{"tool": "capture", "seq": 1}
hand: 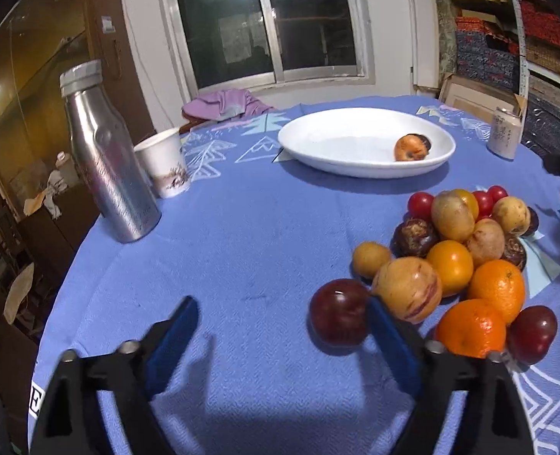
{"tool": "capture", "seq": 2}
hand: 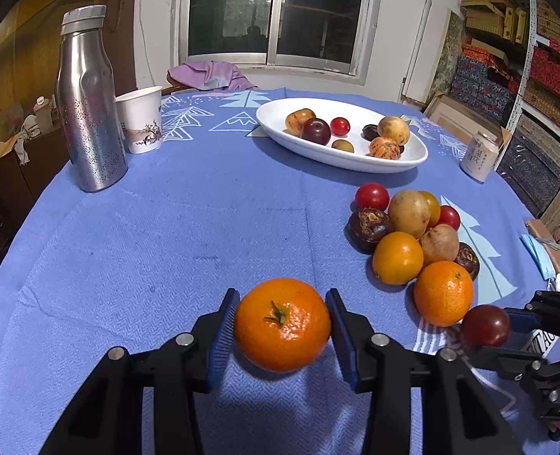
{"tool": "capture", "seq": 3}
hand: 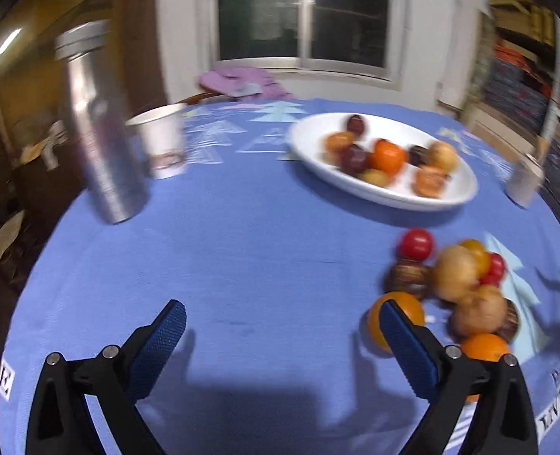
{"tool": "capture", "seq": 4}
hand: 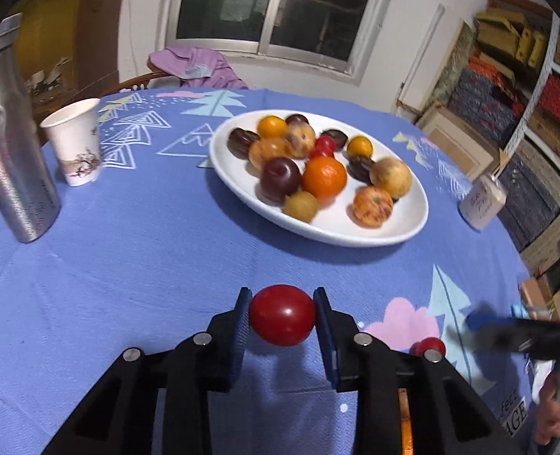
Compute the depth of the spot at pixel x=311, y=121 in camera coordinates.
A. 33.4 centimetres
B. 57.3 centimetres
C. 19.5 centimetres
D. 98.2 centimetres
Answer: A. 33.4 centimetres
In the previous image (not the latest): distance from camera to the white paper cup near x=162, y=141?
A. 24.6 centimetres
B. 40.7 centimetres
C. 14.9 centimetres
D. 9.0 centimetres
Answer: A. 24.6 centimetres
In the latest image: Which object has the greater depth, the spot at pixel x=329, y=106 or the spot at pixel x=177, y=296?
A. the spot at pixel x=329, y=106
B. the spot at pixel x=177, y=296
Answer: A. the spot at pixel x=329, y=106
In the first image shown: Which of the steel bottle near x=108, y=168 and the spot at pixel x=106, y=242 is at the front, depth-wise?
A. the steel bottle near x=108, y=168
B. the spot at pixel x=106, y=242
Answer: A. the steel bottle near x=108, y=168
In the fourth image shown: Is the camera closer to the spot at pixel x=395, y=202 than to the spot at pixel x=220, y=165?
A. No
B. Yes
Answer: A. No
